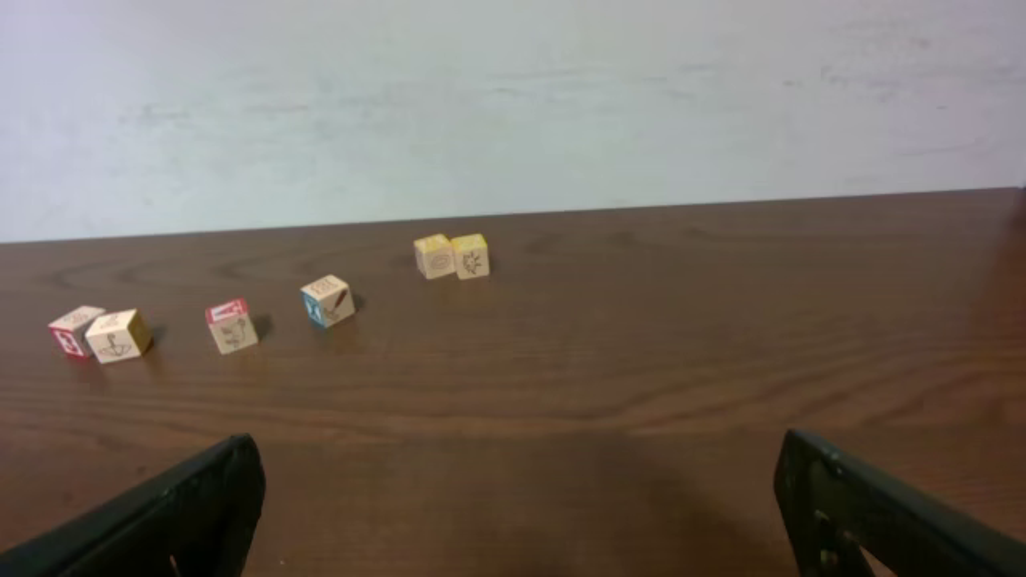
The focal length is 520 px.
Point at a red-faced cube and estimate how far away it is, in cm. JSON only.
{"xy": [69, 327], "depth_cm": 40.9}
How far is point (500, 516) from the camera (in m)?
0.273
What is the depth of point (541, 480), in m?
0.291
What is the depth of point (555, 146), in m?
0.558
